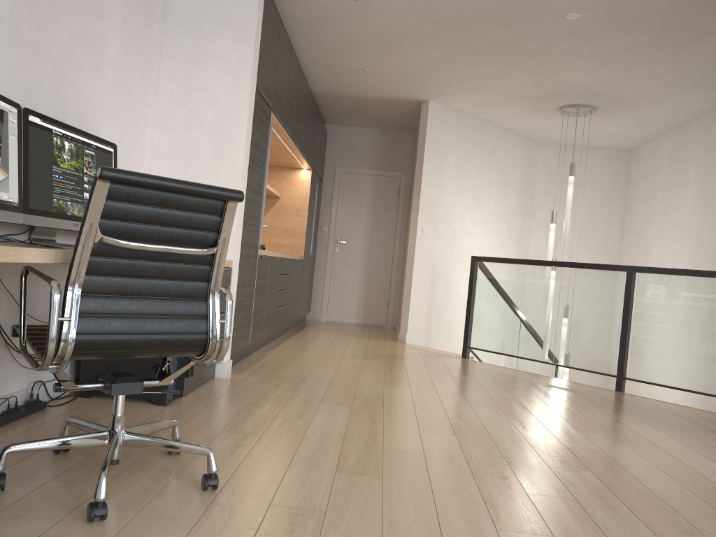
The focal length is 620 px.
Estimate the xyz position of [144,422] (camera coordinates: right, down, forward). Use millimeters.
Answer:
(-954, 689, 2770)

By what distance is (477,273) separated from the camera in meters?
6.05

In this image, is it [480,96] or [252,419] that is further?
[480,96]

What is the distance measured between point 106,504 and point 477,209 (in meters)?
6.37

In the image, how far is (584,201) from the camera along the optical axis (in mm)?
8361

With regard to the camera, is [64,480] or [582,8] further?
[582,8]

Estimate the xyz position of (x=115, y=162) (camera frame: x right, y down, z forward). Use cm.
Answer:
(-122, -53, 311)

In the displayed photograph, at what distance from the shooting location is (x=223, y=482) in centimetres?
213

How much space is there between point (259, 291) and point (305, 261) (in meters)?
2.67

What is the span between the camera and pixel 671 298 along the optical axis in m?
4.68

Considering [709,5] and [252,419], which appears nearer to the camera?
[252,419]

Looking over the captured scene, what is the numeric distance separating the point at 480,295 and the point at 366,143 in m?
3.37

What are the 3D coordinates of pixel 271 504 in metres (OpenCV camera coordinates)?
(-0.28, 0.76, 1.98)

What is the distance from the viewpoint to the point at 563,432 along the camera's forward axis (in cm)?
335

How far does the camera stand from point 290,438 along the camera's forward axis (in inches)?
108

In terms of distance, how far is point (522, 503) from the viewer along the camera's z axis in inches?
87.1

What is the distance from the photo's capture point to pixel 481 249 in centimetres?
768

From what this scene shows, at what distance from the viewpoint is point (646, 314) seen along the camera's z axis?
15.8 ft

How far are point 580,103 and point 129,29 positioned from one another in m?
4.66

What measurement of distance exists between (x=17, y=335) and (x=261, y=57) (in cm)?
271

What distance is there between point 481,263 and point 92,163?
13.0 feet

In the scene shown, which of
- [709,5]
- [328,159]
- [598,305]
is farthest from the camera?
[328,159]

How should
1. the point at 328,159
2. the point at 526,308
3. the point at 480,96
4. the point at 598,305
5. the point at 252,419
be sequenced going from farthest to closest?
the point at 328,159 → the point at 480,96 → the point at 526,308 → the point at 598,305 → the point at 252,419
